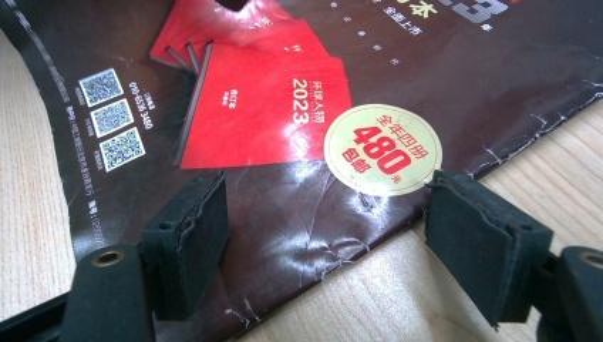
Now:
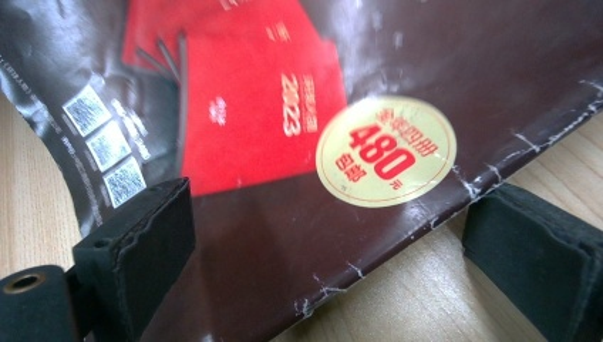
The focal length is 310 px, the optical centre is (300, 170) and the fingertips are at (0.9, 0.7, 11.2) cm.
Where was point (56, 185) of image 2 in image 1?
[40, 140]
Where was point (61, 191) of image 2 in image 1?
[47, 146]
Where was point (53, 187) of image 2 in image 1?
[37, 142]
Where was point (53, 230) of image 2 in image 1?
[37, 182]
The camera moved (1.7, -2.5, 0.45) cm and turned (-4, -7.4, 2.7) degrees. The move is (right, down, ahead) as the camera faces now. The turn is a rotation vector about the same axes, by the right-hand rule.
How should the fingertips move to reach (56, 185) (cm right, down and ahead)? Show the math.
In image 1: (40, 140)
Lens distortion: small
With the camera's turn undone = (40, 140) rotated by (4, 7.4, -2.7) degrees = (99, 132)
Parallax in y = 132 − 185 = -53 px
Pixels from centre = 132 − 170 = -38 px
Depth = (focal length × move down − pixels from centre × move ahead) / parallax = (310 × (-2.5) − (-38) × 0.45) / (-53) = (-775 − (-17.1)) / (-53) = -757.9 / (-53) = 14.3 cm
Right of the camera = (x − centre x) × depth / focal length = (56 − 300) × 14.3 / 310 = -11.3 cm
Down from the camera = (y − centre y) × depth / focal length = (185 − 170) × 14.3 / 310 = 0.7 cm
From the fingertips = (right, down, depth) − fingertips = (-11.3, 0.7, 14.3) − (0.9, 0.7, 11.2) = (-12.2, 0.0, 3.1) cm
If I closed now, would that point be between the fingertips? no
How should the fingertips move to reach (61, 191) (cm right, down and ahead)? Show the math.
In image 1: (47, 146)
Lens distortion: small
With the camera's turn undone = (47, 146) rotated by (4, 7.4, -2.7) degrees = (105, 137)
Parallax in y = 137 − 191 = -54 px
Pixels from centre = 137 − 170 = -33 px
Depth = (focal length × move down − pixels from centre × move ahead) / parallax = (310 × (-2.5) − (-33) × 0.45) / (-54) = (-775 − (-14.85)) / (-54) = -760.15 / (-54) = 14.1 cm
Right of the camera = (x − centre x) × depth / focal length = (61 − 300) × 14.1 / 310 = -10.9 cm
Down from the camera = (y − centre y) × depth / focal length = (191 − 170) × 14.1 / 310 = 1.0 cm
From the fingertips = (right, down, depth) − fingertips = (-10.9, 1.0, 14.1) − (0.9, 0.7, 11.2) = (-11.8, 0.3, 2.9) cm
If I closed now, would that point be between the fingertips? no
